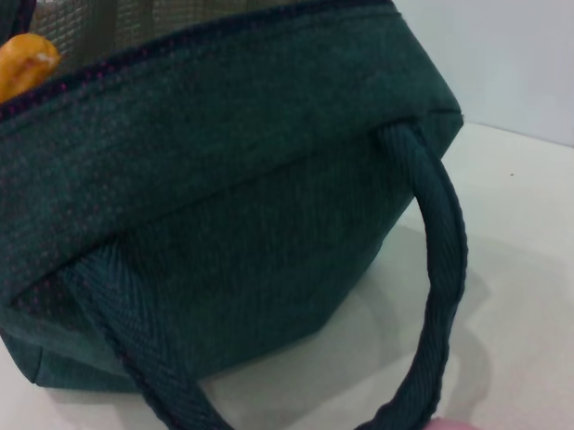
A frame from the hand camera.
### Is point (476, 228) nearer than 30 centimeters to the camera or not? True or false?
false

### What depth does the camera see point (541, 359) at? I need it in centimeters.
The camera is 27.4 centimeters from point (541, 359).

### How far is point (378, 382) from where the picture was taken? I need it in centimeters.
I'd say 28.0 centimeters.

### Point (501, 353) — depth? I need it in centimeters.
Its depth is about 28.1 centimeters.

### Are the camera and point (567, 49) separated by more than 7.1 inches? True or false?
true

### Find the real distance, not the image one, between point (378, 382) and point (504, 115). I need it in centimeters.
About 30.7 centimeters.

